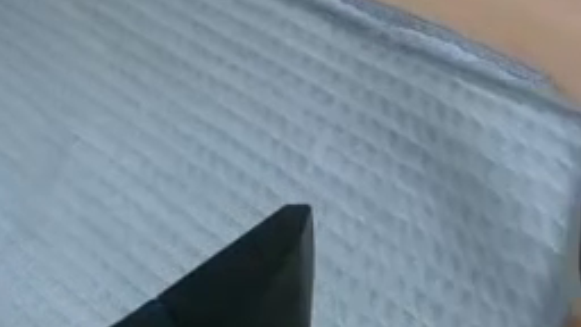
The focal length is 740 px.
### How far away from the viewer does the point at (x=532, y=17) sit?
223 mm.

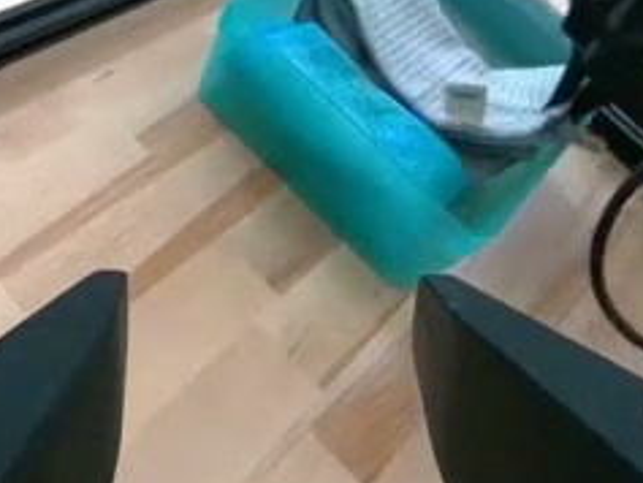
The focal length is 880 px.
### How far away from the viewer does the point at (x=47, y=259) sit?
381 mm.

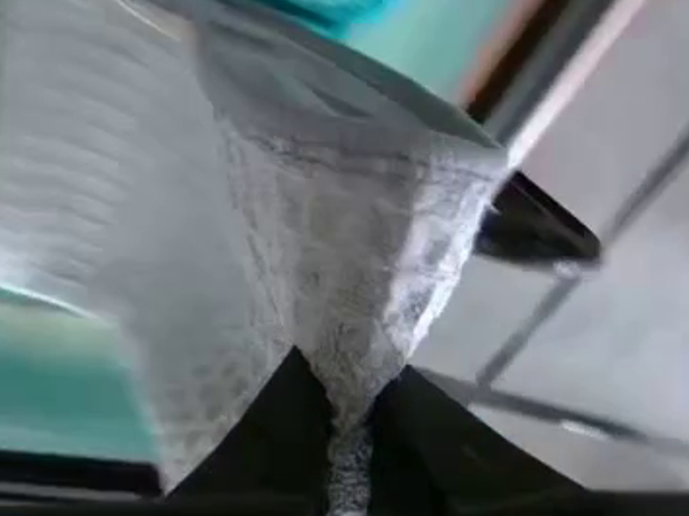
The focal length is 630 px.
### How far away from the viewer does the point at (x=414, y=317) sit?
93 mm.

